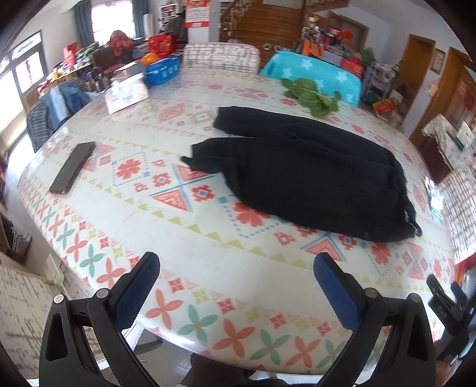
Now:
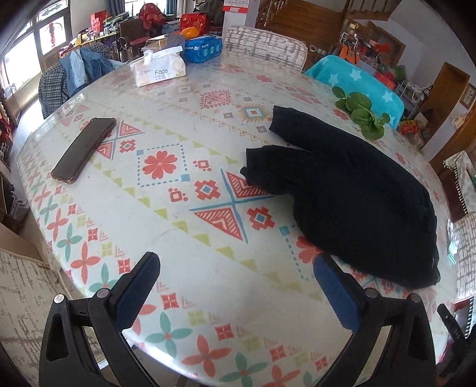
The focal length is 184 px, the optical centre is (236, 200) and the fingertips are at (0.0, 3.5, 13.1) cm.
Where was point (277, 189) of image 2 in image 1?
[215, 170]
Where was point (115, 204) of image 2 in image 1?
[97, 201]
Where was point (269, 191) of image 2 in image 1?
[209, 173]
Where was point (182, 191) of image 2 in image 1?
[144, 183]
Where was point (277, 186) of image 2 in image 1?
[215, 168]
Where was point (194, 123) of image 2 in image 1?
[153, 135]
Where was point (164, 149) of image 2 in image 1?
[131, 158]
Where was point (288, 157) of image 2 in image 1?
[225, 144]
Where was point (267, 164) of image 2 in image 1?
[207, 153]
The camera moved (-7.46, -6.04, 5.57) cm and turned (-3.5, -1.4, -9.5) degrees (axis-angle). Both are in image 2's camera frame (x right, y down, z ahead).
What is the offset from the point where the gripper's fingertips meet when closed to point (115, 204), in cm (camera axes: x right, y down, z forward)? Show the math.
In image 1: (97, 201)
Lens distortion: too large to triangulate
Depth ≈ 21.3 cm
Right of the camera ≈ -16.8 cm
Down from the camera ≈ 0.6 cm
Offset = (right, down, depth) - fingertips = (-16.8, 0.6, 21.3) - (0.0, 3.5, 13.1) = (-16.8, -2.9, 8.2) cm
Would the fingertips close on that exact spot? no
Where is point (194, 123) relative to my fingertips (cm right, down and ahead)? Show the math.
In image 1: (153, 135)
Lens distortion: too large to triangulate
Depth ≈ 30.9 cm
Right of the camera ≈ -7.8 cm
Down from the camera ≈ -13.9 cm
Offset = (right, down, depth) - fingertips = (-7.8, -13.9, 30.9) - (0.0, 3.5, 13.1) = (-7.8, -17.4, 17.8) cm
Would the fingertips close on that exact spot? no
